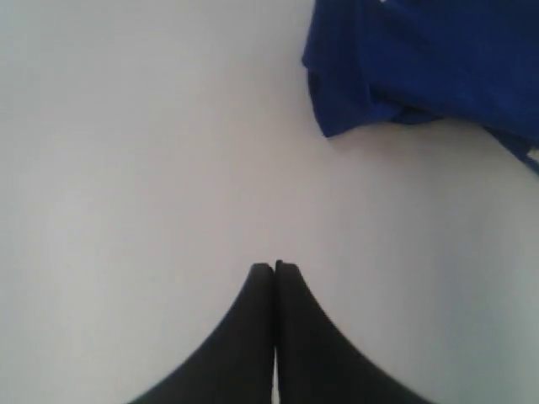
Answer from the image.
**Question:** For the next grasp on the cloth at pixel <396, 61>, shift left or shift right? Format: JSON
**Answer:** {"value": "right"}

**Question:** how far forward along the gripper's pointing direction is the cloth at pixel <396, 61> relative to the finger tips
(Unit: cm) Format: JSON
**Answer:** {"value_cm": 20.4}

